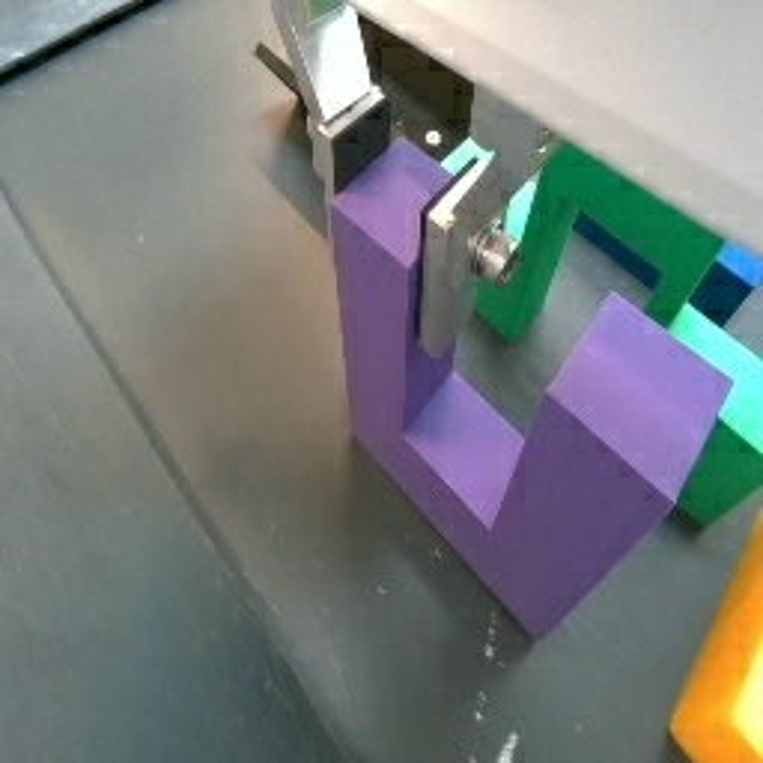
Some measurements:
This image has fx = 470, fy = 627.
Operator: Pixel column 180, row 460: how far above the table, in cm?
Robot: It's 0.0 centimeters up.
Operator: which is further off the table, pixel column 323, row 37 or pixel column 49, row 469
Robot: Pixel column 323, row 37 is higher.
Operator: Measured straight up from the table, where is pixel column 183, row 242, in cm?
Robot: Its height is 0.0 centimeters.
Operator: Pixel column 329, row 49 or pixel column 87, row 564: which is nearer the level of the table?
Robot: Pixel column 87, row 564 is lower.
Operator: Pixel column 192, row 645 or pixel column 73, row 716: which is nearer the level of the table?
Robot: It's pixel column 192, row 645.
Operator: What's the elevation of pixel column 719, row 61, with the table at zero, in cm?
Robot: Its height is 15.9 centimeters.
